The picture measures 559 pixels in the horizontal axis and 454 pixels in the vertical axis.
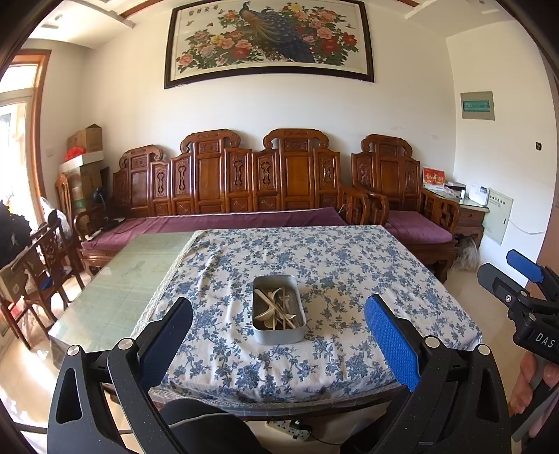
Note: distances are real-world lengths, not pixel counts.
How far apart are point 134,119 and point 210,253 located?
1680mm

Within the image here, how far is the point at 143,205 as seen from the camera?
5.427 feet

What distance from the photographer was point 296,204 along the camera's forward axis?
65.96 inches

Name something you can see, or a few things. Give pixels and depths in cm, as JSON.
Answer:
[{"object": "grey metal tin", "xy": [278, 334], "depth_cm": 43.3}, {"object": "blue-flowered tablecloth", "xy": [349, 265], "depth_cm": 74.2}]

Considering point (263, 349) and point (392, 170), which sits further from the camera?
point (392, 170)

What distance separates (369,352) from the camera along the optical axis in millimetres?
408

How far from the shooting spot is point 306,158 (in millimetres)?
1597

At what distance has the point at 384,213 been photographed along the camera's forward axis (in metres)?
1.133

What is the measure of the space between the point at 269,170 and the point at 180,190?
0.757m

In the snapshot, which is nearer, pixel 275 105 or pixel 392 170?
pixel 275 105

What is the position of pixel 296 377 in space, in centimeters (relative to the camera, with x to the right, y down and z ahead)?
(3.5, 28.4, 37.0)

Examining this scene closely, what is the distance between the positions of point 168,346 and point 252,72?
73.66 inches

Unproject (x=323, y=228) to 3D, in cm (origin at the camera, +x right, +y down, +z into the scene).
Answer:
(22.0, -4.5, 105.5)

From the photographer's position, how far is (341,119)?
1.523m

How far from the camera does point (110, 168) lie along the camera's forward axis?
1.594 m

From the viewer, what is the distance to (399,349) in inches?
2.90

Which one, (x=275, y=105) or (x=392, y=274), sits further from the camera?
(x=275, y=105)

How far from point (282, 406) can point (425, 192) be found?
6.232ft
